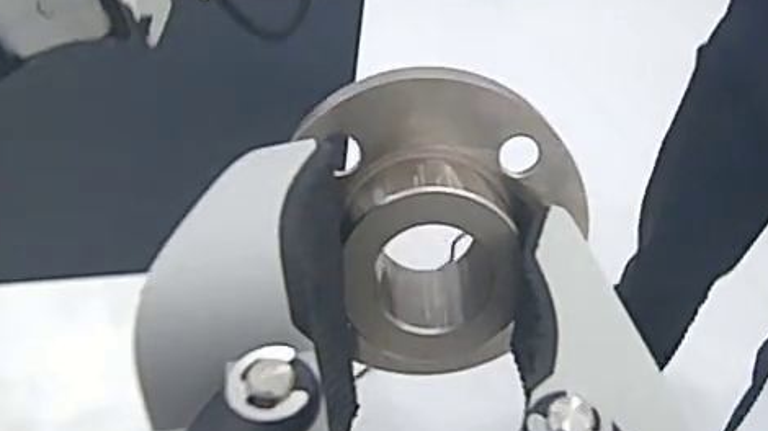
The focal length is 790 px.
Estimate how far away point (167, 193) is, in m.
1.336
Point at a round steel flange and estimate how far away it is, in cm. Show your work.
Pixel: (455, 162)
Edges: (414, 69), (494, 356)
Size in pixels = sqrt((494 - 414)**2 + (356 - 69)**2) = 298 px
True size ~ 5.2 cm
Distance = focal length * true size / size in pixels = 790 * 5.2 / 298 = 13.8 cm
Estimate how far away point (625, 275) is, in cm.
133.2
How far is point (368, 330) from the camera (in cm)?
13.7
